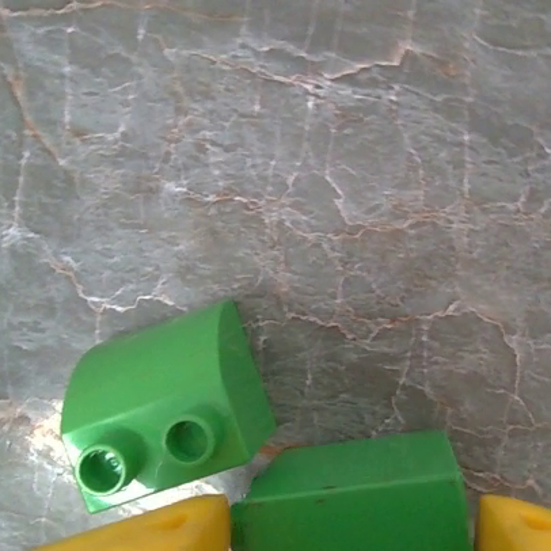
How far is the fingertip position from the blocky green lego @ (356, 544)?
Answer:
The gap is 0.2 inches.
